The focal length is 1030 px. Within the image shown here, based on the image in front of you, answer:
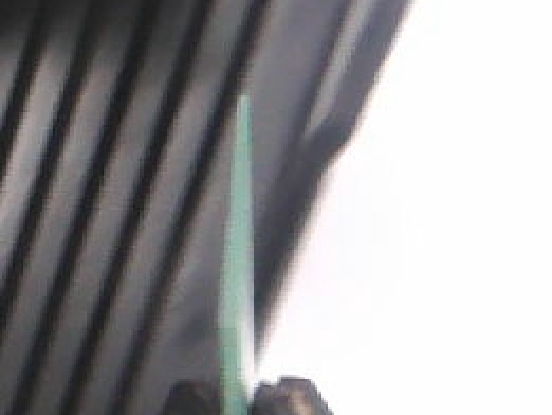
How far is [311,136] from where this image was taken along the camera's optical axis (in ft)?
0.603

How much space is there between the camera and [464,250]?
0.696ft

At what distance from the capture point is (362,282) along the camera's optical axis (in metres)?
0.215

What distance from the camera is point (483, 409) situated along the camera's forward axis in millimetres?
213

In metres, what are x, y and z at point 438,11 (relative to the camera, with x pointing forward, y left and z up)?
(0.210, -0.033, 0.039)

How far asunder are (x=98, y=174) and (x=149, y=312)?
27mm

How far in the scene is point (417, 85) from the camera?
0.694ft

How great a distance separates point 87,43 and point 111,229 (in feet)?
0.113

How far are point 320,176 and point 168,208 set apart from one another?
0.029m

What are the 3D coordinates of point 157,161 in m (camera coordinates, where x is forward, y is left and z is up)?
(0.190, 0.022, 0.008)

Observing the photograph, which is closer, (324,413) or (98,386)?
(324,413)

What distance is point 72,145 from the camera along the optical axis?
7.58 inches

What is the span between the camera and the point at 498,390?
0.697 ft

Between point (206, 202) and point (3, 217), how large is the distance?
0.040m

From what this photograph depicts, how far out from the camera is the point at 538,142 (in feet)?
0.686

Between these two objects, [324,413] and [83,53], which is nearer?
[324,413]

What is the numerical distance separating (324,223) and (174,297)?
1.56 inches

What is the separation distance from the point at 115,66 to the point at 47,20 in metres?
0.015

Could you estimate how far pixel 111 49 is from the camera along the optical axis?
18.8cm

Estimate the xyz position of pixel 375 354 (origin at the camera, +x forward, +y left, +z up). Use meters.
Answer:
(0.216, -0.021, -0.031)
